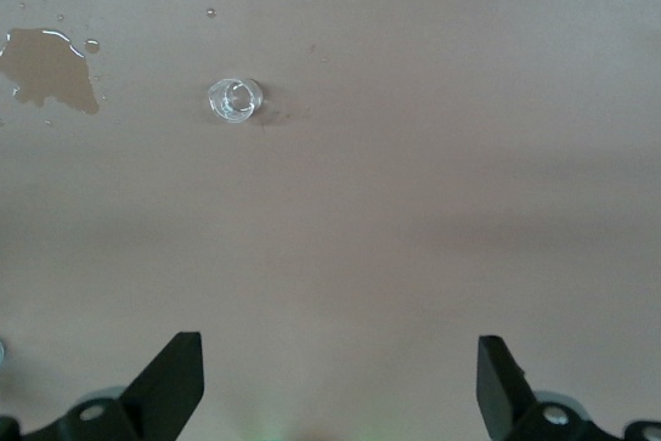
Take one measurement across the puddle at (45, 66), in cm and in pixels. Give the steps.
Actual size ≈ 9.0 cm
Edge pixels: (40, 104), (51, 30)
Apparent size = √((51 − 40)² + (104 − 30)²) = 75 px
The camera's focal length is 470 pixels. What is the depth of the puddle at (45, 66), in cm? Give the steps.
Distance from the camera = focal length × actual size / apparent size = 470 × 9.0 / 75 = 56.4 cm
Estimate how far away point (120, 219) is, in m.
0.61
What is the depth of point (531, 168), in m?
0.61
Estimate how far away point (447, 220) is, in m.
0.62
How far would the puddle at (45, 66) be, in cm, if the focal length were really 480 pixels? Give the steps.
Distance from the camera = focal length × actual size / apparent size = 480 × 9.0 / 75 = 57.6 cm
